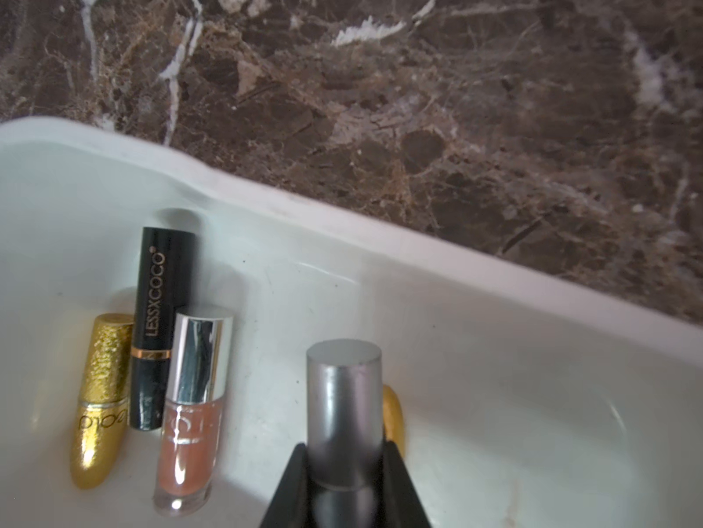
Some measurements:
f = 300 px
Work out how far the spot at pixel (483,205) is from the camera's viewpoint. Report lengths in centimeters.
11.7
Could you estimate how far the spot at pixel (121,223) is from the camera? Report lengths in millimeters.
121
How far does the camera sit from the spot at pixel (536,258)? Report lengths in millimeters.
113
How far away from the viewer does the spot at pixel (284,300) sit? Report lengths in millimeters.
127
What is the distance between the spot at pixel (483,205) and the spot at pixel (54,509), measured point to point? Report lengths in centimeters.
21.5
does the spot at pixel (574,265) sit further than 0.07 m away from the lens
yes
